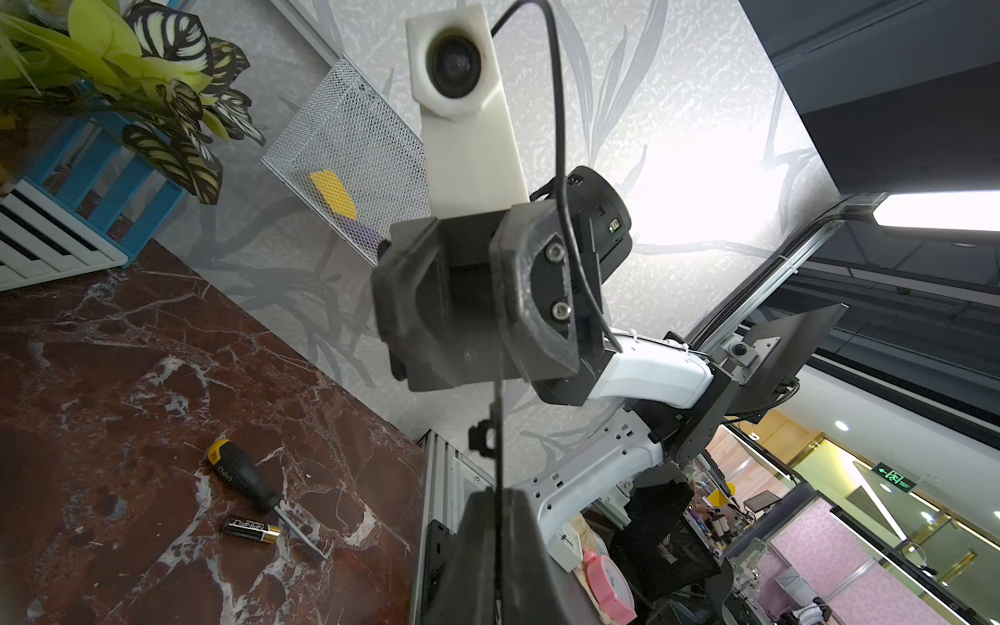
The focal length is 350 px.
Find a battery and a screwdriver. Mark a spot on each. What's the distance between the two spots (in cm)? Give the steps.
Battery: at (237, 526), depth ≈ 33.0 cm
Screwdriver: at (230, 461), depth ≈ 35.7 cm
Difference across the image ≈ 5.4 cm
Depth difference = 35.7 − 33.0 = 2.7 cm
Distance = √(difference across the image² + depth difference²) = √(5.4² + 2.7²) = 6.0 cm
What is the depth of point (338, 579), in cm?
37.8
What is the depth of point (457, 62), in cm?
14.1
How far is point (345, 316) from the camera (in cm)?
66.8
